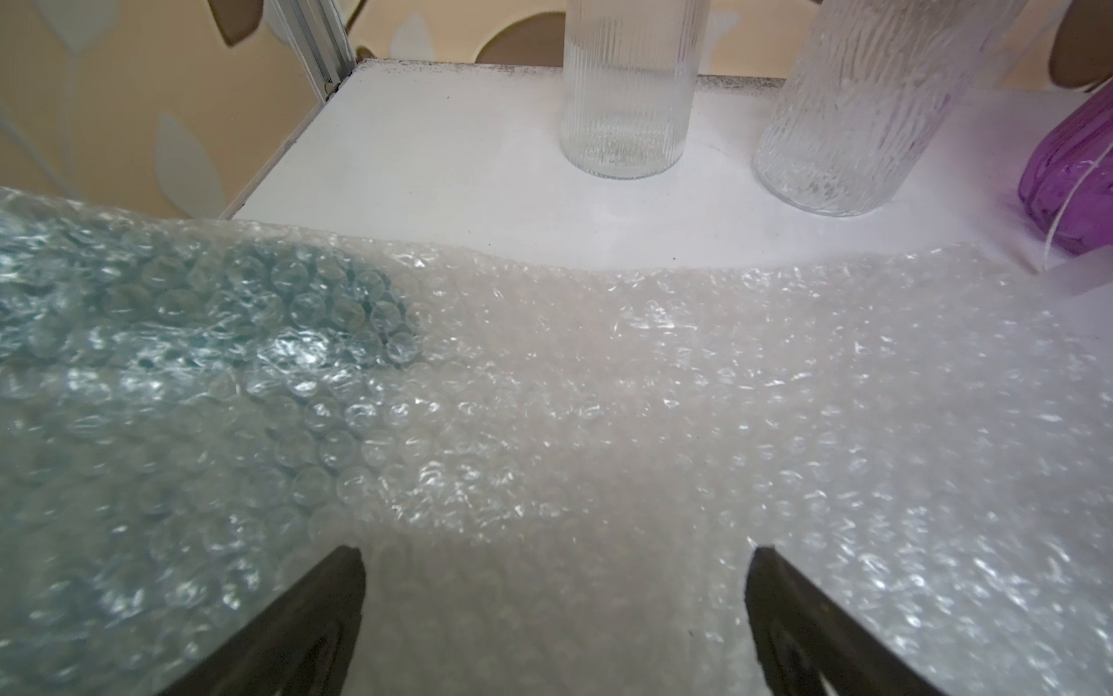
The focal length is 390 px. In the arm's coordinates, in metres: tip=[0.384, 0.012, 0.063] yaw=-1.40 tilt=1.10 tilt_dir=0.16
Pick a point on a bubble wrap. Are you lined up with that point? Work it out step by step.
Bubble wrap: at (608, 428)
Where the gripper would land if lowered straight down: (553, 589)
Gap right in the image ≈ 0.023 m
Gap up in the image ≈ 0.054 m
Image right, in the arm's axes = (cos(yaw), sin(yaw)) = (cos(-1.40), sin(-1.40)) = (0.170, -0.985)
Image up, in the arm's axes = (-sin(yaw), cos(yaw)) = (0.985, 0.170)
Move = gap right · image right + gap up · image up = 0.023 · (0.170, -0.985) + 0.054 · (0.985, 0.170) = (0.057, -0.013) m
New position = tip + move = (0.384, 0.012) + (0.057, -0.013) = (0.441, -0.001) m
Length of the move = √(0.057² + (-0.013)²) = 0.058 m
Lined up (within 0.02 m)? 0.058 ≥ 0.02, so no
